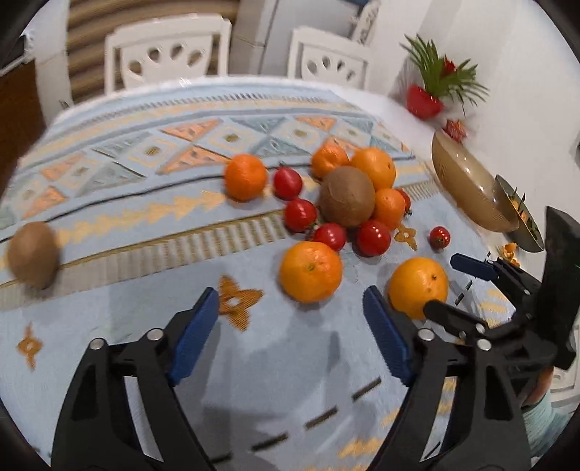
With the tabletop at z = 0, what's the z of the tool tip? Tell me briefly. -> The drop is 0.032 m.
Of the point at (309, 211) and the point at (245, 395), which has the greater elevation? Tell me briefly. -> The point at (309, 211) is higher.
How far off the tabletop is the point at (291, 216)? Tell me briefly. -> It's 0.016 m up.
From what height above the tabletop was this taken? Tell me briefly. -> It's 0.155 m up.
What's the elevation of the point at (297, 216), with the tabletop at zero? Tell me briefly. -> It's 0.019 m up.
